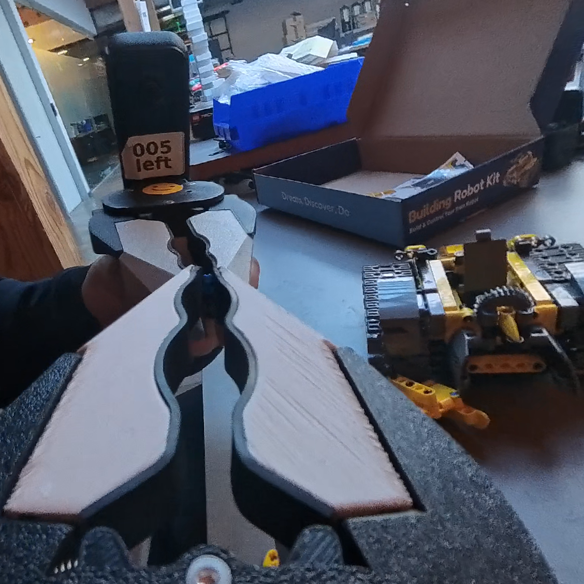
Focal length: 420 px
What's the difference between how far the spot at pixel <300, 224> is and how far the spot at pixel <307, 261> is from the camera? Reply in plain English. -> Just about 11.7 cm.
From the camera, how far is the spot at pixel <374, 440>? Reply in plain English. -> Roughly 7.8 cm from the viewpoint.
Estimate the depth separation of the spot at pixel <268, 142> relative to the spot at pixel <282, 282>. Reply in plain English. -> Looks like 35.0 cm.
